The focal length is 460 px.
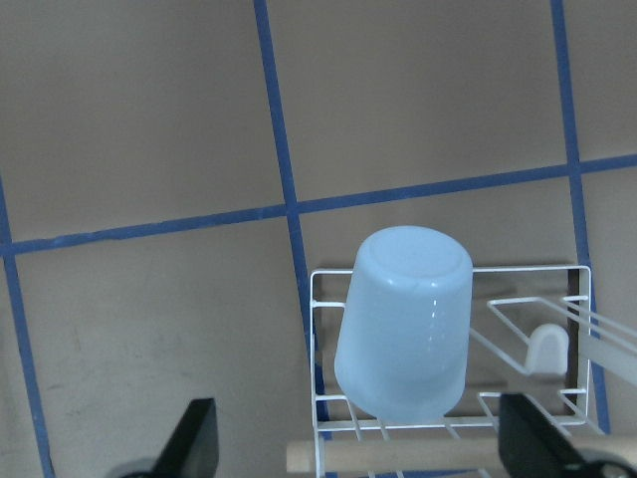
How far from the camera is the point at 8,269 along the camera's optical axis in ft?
1.248

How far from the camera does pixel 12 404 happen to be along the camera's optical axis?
15.27 inches

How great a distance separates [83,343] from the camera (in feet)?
1.265

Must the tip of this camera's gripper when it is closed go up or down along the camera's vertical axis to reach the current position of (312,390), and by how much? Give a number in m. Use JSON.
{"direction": "down", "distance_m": 0.069}

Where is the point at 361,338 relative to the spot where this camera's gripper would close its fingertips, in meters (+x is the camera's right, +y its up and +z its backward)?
(0.008, 0.008, -0.076)

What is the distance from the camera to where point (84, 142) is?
37.5 centimetres

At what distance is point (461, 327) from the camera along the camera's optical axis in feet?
0.754

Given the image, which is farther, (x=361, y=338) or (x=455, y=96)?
(x=455, y=96)

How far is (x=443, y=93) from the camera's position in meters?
0.376

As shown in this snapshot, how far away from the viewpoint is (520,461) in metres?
0.131

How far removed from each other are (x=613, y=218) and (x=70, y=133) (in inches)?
17.90

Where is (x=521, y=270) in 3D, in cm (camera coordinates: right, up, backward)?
(16.3, -2.8, -38.0)

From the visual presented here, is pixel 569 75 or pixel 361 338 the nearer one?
pixel 361 338

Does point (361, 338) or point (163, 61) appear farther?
point (163, 61)

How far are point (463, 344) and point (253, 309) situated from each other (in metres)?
0.198

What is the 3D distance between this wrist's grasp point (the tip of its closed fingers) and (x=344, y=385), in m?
0.101

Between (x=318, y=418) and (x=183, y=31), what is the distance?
338 mm

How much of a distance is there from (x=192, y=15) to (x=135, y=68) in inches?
2.46

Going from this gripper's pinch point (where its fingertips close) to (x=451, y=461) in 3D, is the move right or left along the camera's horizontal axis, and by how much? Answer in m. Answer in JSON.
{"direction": "right", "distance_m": 0.049}

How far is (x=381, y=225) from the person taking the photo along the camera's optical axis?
38.2 centimetres

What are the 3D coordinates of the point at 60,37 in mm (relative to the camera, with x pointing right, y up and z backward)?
(-213, 160, -369)

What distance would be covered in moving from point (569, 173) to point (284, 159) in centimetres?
23.7

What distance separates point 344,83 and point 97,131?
0.675 feet

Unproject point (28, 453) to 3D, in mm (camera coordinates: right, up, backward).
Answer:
(-253, -186, -391)

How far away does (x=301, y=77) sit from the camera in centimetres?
37.4
